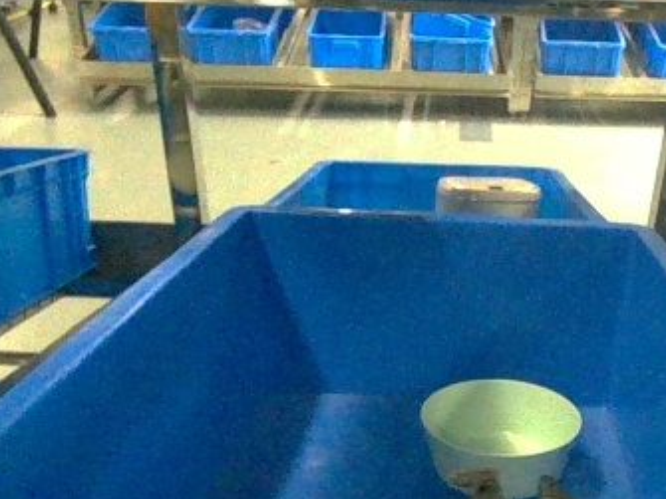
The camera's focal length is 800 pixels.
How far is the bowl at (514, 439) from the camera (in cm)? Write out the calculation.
Real span ~ 11.4 cm
Edges: (421, 417), (566, 452)
Span in the image = sqrt((566 - 421)**2 + (452 - 417)**2) = 149 px
Depth = focal length * real span / span in the image = 800 * 11.4 / 149 = 61.2 cm
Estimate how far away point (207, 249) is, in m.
0.567
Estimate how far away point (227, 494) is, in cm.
57.2
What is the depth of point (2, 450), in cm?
31.1
